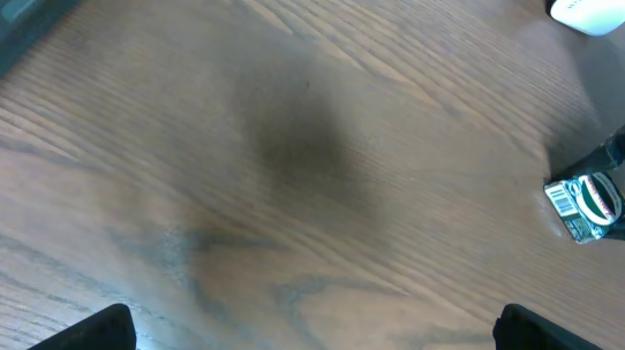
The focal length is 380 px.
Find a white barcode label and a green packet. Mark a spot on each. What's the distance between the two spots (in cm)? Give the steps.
White barcode label: at (561, 200), depth ≈ 36.1 cm
Green packet: at (587, 199), depth ≈ 34.0 cm
Offset across the image ≈ 1.1 cm
Depth offset = 36.1 - 34.0 = 2.1 cm
Straight-line distance = √(offset across the image² + depth offset²) = √(1.1² + 2.1²) = 2.4 cm
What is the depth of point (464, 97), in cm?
37.0
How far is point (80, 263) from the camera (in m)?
0.244
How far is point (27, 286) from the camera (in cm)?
23.3
